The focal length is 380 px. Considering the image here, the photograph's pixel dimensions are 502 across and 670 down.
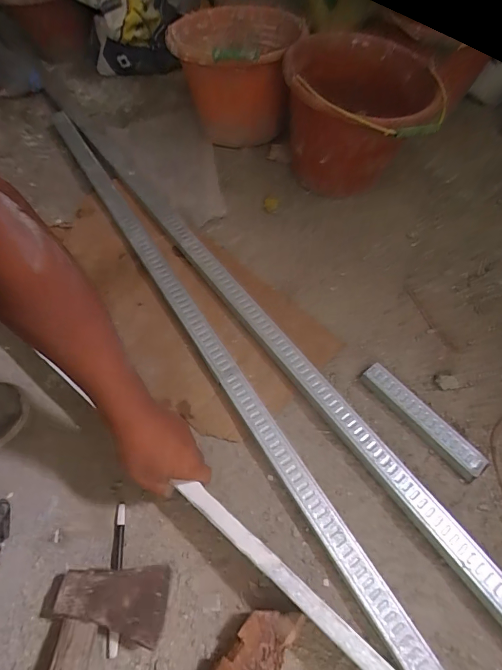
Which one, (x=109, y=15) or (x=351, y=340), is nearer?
(x=351, y=340)

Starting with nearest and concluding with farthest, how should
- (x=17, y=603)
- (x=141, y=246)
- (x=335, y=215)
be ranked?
1. (x=17, y=603)
2. (x=141, y=246)
3. (x=335, y=215)

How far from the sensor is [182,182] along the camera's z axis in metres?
0.763

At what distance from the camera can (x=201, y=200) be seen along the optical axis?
726mm

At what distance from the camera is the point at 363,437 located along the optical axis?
494 millimetres

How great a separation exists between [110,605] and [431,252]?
691 mm

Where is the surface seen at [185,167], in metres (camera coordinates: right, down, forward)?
(-0.133, -0.343, 0.779)

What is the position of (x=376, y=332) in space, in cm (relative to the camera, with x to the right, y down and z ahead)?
(19.7, -0.3, 59.9)

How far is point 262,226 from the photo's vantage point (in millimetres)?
726

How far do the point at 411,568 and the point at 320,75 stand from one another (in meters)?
0.750

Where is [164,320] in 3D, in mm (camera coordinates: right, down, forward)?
(-136, -22, 594)

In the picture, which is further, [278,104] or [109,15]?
[109,15]

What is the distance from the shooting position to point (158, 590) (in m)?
0.398

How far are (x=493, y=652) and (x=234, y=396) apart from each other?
0.395 m

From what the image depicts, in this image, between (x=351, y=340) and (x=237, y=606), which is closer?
(x=237, y=606)

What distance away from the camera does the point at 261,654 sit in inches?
14.72

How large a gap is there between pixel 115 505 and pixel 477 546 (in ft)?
1.406

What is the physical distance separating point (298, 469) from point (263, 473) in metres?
0.048

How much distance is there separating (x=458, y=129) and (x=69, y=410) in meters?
0.948

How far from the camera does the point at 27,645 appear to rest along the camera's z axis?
0.399m

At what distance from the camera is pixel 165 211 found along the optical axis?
29.38 inches

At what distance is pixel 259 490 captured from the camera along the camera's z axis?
1.594 ft

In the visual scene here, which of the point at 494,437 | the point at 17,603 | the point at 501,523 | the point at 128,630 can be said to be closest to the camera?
the point at 128,630
